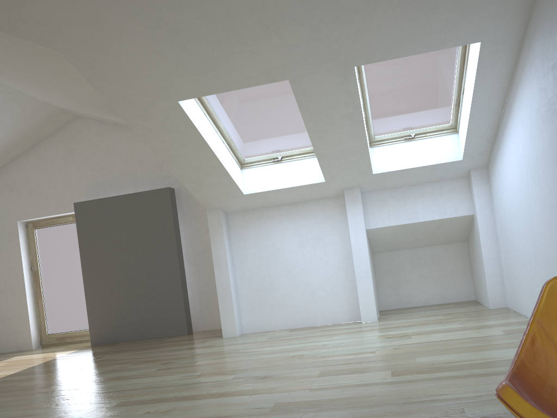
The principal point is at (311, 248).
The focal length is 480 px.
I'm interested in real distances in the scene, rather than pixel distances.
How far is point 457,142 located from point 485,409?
3.89 meters

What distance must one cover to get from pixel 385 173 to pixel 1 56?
13.5ft

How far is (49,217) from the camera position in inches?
321

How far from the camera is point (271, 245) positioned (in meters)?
6.47

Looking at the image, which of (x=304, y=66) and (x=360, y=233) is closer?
(x=304, y=66)

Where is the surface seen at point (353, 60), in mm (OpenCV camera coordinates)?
(356, -1599, 4099)

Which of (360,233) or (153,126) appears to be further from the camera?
(360,233)

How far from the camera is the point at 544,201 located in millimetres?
4017

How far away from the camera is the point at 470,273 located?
6.86m

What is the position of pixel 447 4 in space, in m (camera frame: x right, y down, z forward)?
(1.02, -1.84, 3.62)

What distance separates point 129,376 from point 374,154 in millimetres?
3656

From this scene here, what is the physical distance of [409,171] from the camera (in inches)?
230

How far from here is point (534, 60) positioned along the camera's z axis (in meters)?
3.81

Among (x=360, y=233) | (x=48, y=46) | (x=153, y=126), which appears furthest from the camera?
(x=360, y=233)

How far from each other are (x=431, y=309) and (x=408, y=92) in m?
2.90

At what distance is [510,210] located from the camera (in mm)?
5098

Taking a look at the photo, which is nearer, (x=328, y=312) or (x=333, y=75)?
(x=333, y=75)

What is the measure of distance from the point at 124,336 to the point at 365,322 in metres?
3.79

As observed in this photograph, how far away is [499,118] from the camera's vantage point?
4.98 metres

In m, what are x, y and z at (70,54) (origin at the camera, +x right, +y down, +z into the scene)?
(-1.92, -1.55, 3.84)

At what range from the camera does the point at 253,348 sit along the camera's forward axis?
5.33 m

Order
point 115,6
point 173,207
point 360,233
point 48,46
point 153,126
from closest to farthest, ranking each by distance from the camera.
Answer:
point 115,6 → point 48,46 → point 153,126 → point 360,233 → point 173,207

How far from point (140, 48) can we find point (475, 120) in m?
3.26
